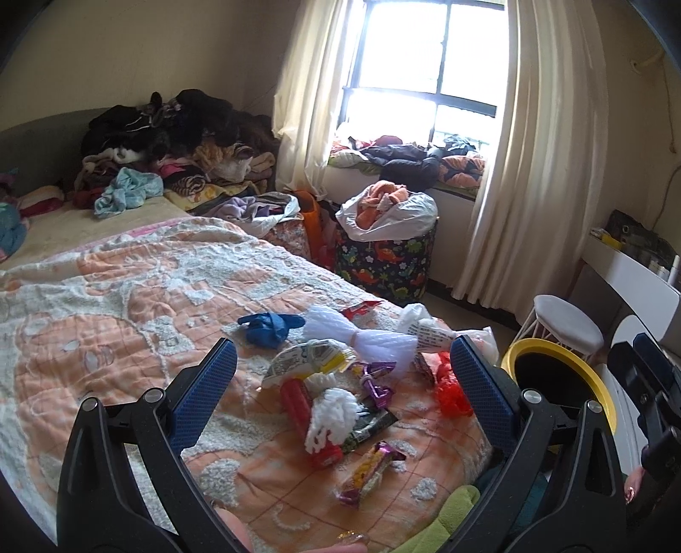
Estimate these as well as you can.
Question: Judging from the image, how far is the red plastic bag seen at (451, 390) from the dinosaur-print hamper seen at (385, 263)?
Answer: 3.3 feet.

Question: Distance of the white tuft seen at (329, 419) from the lens?
Answer: 0.6 feet.

Question: Can you tell if the dinosaur-print hamper seen at (385, 263) is closer to the camera than the red packet seen at (298, 401)? Return a boolean.
Answer: False

Question: What is the distance between the camera and the red plastic bag seen at (451, 390)?
Answer: 0.8 feet.

Question: depth of the purple wrapper seen at (380, 394)
Answer: 0.9 feet.

Question: Tell me how far into the scene the crumpled blue wrapper seen at (266, 328) sits, measured from the camera.
Answer: 1.1 feet.

Question: Roughly how much farther back than the spot at (441, 57) is the spot at (262, 81)?
Answer: 1.0 feet.

Question: In three-dimensional space, how far apart are the spot at (437, 230) and the crumpled blue wrapper seen at (266, 328)?
Answer: 4.5 feet.

